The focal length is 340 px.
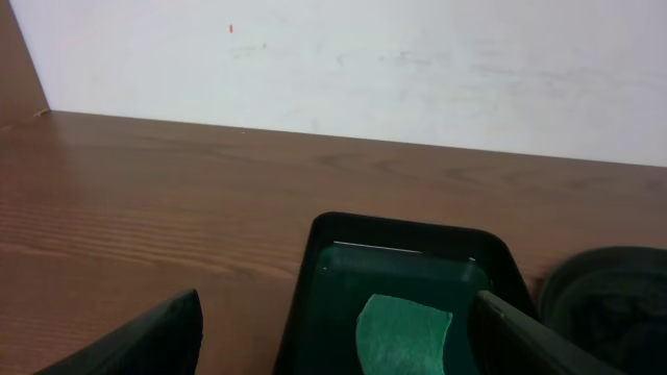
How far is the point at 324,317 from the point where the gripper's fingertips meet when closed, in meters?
0.20

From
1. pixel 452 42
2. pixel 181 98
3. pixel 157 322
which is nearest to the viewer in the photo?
pixel 157 322

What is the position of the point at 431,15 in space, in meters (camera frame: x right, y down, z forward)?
(0.142, -0.257, 0.498)

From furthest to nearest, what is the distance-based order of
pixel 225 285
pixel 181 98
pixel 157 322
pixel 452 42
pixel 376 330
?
pixel 181 98, pixel 452 42, pixel 225 285, pixel 376 330, pixel 157 322

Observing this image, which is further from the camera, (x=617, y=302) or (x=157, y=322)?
(x=617, y=302)

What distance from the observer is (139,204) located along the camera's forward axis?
1.298ft

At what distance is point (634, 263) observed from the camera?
0.36 meters

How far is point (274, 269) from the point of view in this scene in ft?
1.07

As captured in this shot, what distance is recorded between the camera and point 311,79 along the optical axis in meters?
0.56

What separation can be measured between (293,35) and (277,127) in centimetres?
15.6

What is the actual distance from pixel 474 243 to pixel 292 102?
1.256 feet

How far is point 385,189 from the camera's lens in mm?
470

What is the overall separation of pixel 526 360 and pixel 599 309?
320mm

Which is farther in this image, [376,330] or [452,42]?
[452,42]

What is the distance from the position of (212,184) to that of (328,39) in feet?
0.94

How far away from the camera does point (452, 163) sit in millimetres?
556

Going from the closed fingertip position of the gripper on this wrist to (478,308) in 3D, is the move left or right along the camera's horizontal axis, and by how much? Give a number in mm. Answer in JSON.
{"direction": "right", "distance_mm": 39}

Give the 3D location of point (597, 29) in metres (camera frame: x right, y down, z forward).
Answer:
(0.388, -0.235, 0.496)

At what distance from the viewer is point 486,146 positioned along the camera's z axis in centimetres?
60.0

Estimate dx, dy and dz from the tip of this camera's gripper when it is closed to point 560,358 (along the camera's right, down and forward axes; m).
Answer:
(0.041, -0.003, -0.036)

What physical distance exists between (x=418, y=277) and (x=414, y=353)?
4.13 inches

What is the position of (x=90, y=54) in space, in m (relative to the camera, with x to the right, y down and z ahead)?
(-0.417, -0.227, 0.567)

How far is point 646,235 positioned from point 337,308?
0.41 m

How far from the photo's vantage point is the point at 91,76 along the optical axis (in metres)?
0.59

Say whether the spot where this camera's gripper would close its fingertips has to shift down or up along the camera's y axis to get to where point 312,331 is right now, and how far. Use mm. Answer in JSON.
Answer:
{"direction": "down", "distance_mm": 80}

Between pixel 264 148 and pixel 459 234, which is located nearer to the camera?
pixel 459 234

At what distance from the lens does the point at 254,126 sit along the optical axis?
0.61m
